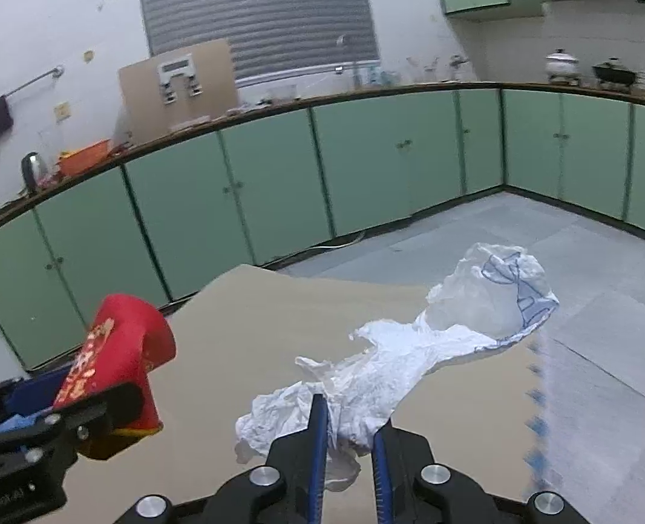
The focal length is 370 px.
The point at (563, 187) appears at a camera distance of 195.0 centimetres.
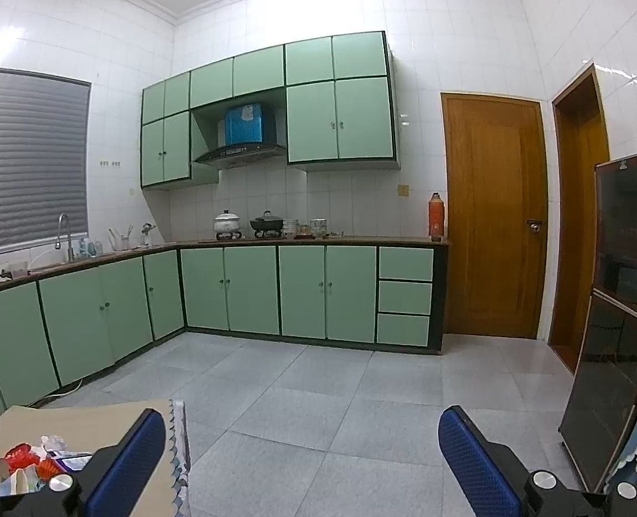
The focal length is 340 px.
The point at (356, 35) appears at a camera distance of 224.9 centimetres.
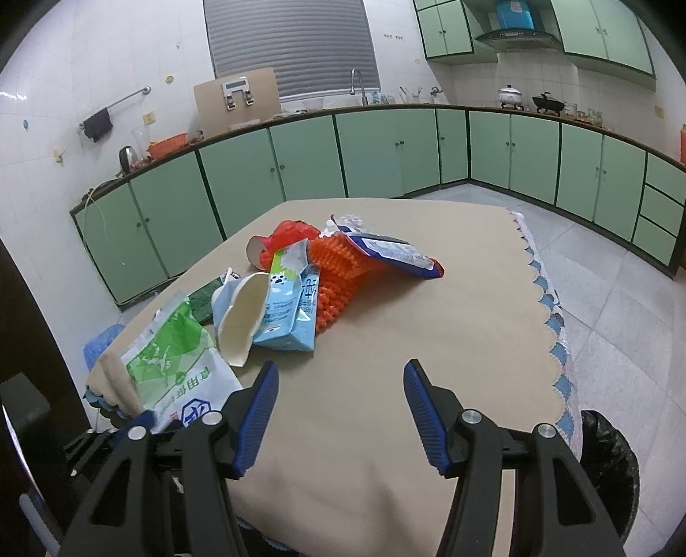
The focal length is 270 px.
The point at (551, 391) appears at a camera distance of 15.5 centimetres.
